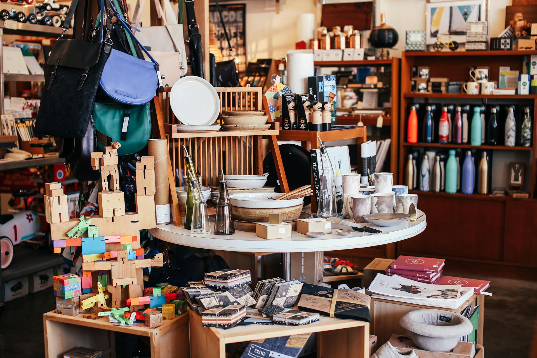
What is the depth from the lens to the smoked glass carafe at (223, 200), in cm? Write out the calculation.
Edge pixels: (222, 169), (221, 235)
Real span across the view ≈ 27.2 cm
Span in the image = sqrt((222 - 221)^2 + (235 - 169)^2) = 66 px
Focal length ≈ 520 px
Depth = focal length * real span / span in the image = 520 * 27.2 / 66 = 214.3 cm
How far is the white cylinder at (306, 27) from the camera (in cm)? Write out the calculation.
Edge pixels: (305, 13), (305, 41)
Real span across the view ≈ 28.9 cm
Span in the image = 41 - 13 = 28 px
Depth = focal length * real span / span in the image = 520 * 28.9 / 28 = 536.7 cm
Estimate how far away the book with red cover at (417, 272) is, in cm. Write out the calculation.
Edge pixels: (385, 271), (440, 273)
Real span across the view ≈ 26.4 cm
Span in the image = sqrt((440 - 385)^2 + (273 - 271)^2) = 55 px
Depth = focal length * real span / span in the image = 520 * 26.4 / 55 = 249.6 cm
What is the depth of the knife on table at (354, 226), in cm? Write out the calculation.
Edge pixels: (328, 218), (380, 233)
Real span across the view ≈ 23.6 cm
Span in the image = sqrt((380 - 328)^2 + (233 - 218)^2) = 54 px
Depth = focal length * real span / span in the image = 520 * 23.6 / 54 = 227.3 cm
